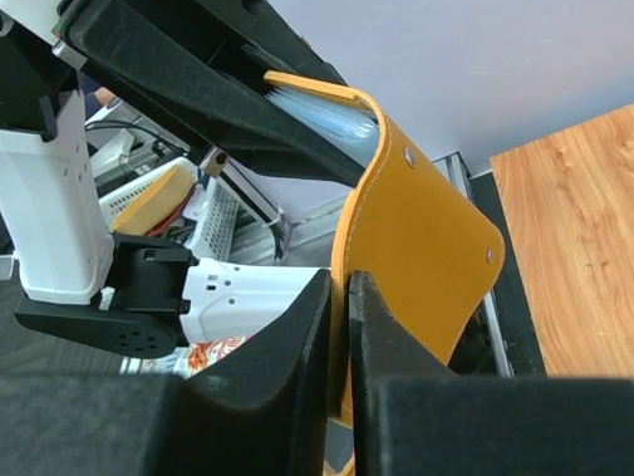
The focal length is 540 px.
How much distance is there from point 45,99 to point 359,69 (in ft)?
1.430

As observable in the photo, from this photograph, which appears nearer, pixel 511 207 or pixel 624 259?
pixel 624 259

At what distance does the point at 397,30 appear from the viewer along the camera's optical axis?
620mm

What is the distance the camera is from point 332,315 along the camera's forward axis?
12.7 cm

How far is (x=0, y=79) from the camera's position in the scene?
28.6cm

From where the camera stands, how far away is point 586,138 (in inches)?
25.48

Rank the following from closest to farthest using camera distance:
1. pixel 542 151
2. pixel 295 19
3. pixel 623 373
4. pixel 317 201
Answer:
pixel 623 373 → pixel 295 19 → pixel 542 151 → pixel 317 201

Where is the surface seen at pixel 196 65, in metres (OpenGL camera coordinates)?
(-0.043, 0.062, -0.196)

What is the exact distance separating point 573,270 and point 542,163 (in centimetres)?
16.6

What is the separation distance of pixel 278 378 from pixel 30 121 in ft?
0.945

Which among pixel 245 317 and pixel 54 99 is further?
pixel 245 317

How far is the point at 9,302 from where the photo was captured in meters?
3.098

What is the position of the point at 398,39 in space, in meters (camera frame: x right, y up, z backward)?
(0.099, 0.237, -0.629)

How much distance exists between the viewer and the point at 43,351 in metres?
2.597

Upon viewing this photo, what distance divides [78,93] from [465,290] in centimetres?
28.0

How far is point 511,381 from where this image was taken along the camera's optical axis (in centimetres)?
3.2

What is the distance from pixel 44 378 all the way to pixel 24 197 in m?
0.370

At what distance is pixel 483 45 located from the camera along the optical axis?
2.056ft

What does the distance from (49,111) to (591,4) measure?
1.871 feet

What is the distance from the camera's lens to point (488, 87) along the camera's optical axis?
669mm

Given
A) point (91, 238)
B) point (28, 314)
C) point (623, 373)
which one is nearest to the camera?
point (91, 238)

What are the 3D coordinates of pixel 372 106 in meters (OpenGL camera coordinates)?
(0.017, 0.040, -0.160)

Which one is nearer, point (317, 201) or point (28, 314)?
point (28, 314)
